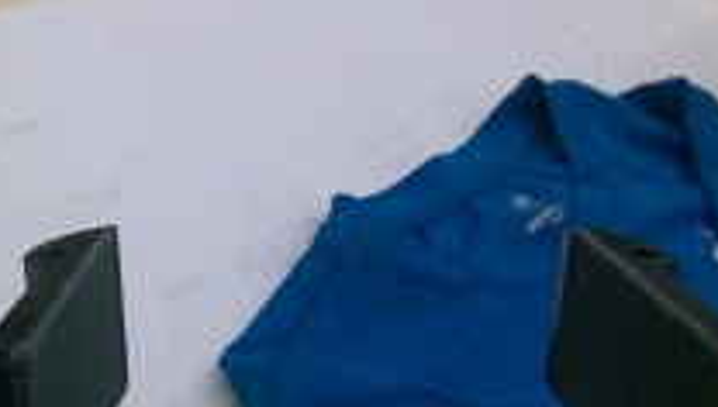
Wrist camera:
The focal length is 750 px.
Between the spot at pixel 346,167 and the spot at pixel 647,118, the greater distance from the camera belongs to the spot at pixel 647,118.
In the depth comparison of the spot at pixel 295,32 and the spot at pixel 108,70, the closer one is the spot at pixel 108,70.
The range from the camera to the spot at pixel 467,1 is 0.431 metres.
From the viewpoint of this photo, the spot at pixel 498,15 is 0.424 metres away.
